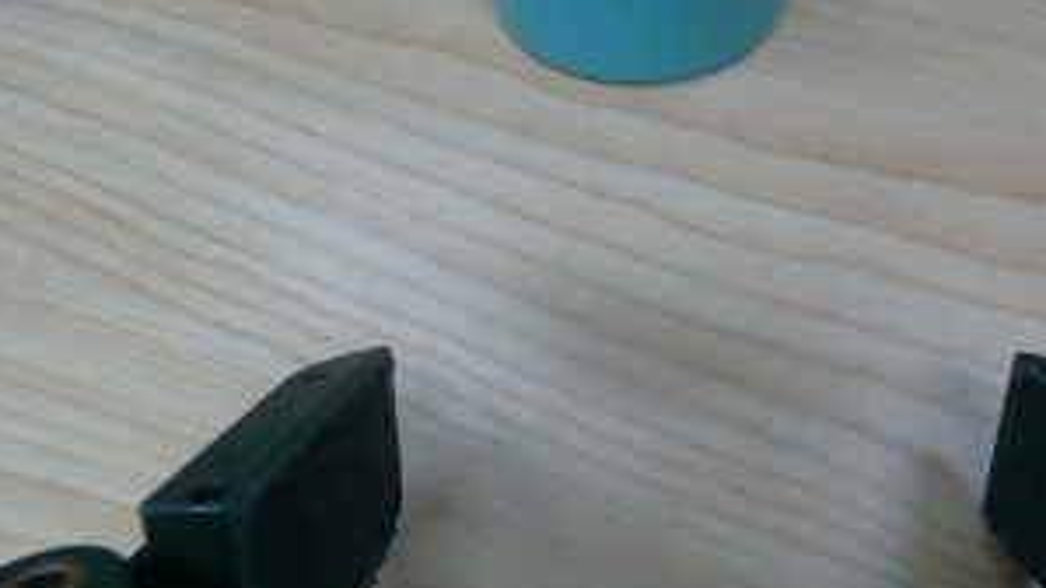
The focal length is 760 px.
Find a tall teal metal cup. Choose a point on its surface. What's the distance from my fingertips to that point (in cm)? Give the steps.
Where the fingertips would meet: pixel (678, 404), depth ~ 11.2 cm
Tall teal metal cup: pixel (638, 12), depth ~ 12.7 cm
Forward = object depth - fingertip depth = 12.7 - 11.2 = 1.5 cm
Right of the fingertips ~ -0.5 cm
Down from the fingertips ~ -6.5 cm
Straight-line distance = sqrt(forward**2 + right**2 + down**2) = sqrt(1.5**2 + (-0.5)**2 + (-6.5)**2) = 6.7 cm
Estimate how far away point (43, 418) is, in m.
0.113
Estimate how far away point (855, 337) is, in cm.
11.6
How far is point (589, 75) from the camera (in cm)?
14.2
